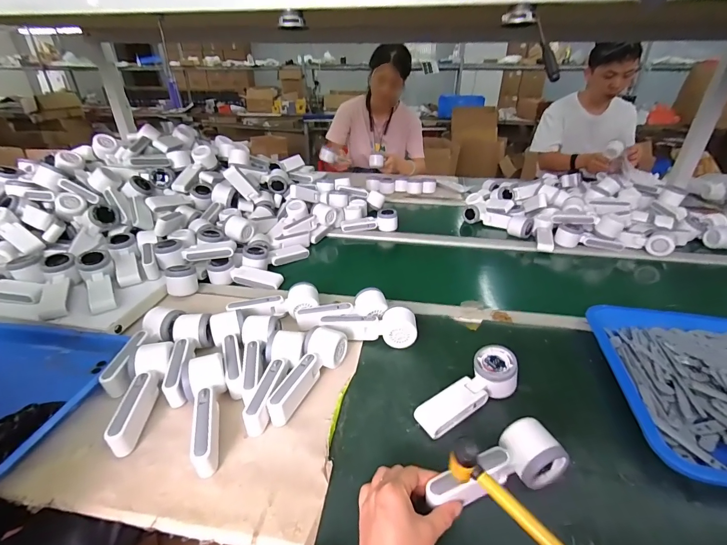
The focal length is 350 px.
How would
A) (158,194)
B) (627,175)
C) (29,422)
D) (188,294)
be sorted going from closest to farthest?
(29,422)
(188,294)
(158,194)
(627,175)

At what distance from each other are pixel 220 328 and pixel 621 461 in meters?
0.597

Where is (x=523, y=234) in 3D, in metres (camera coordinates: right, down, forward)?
(0.454, -0.107, 0.998)

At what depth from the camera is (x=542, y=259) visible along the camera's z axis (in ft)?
3.047

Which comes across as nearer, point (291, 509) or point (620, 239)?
point (291, 509)

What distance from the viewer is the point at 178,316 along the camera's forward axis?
1.979ft

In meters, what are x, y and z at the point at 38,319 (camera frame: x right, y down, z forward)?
(-0.568, 0.082, 0.615)

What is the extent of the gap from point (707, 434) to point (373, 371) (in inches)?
17.51

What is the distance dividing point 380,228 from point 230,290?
472 mm

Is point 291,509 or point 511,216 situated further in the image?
point 511,216

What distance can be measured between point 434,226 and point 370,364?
3.023ft

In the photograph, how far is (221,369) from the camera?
19.79 inches

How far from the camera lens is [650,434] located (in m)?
0.427

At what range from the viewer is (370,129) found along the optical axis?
1.729m

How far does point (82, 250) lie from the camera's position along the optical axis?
77.8 centimetres

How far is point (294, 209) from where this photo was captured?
99.2cm

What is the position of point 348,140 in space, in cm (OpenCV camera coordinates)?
(-7.6, -66.0, 175.5)

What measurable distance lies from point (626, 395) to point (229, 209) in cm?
93.4

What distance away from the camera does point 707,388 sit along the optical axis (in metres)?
0.503

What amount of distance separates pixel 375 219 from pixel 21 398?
0.830 metres

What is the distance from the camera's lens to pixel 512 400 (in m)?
0.513

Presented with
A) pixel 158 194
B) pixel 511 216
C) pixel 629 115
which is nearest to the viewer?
pixel 158 194

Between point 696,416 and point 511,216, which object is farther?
point 511,216
